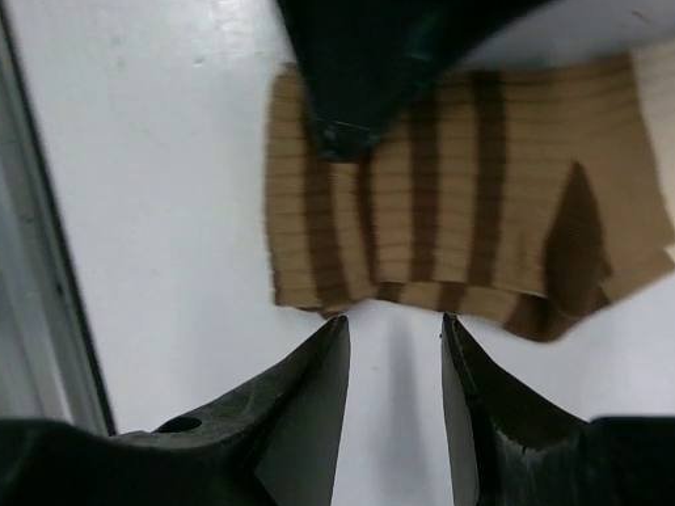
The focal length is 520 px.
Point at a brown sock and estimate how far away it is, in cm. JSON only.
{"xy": [527, 197], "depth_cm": 19.3}
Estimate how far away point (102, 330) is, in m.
0.207
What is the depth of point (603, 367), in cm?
22.6
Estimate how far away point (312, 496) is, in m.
0.103
